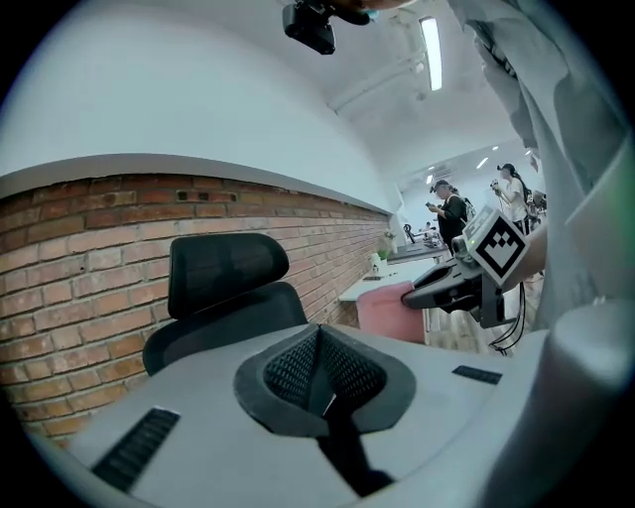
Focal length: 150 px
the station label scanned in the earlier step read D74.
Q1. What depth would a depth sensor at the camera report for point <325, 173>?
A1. 963 millimetres

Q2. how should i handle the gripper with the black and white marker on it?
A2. hold it steady, don't tug its cables

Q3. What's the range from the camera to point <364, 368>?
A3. 63 millimetres

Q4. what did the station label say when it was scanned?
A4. the station label said D74.

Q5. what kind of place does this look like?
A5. a bright indoor workspace or office

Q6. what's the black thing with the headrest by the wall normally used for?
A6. it's normally used for sitting on, like at a desk.

